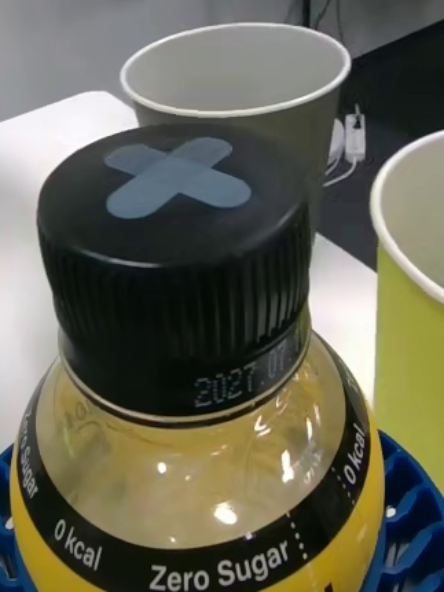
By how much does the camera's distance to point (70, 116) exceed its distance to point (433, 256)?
I'd say 0.516 metres.
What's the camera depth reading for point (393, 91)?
Around 2.469 metres.
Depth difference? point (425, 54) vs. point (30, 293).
Point (425, 54) is farther by 2.096 metres.
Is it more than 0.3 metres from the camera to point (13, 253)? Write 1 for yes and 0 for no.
1
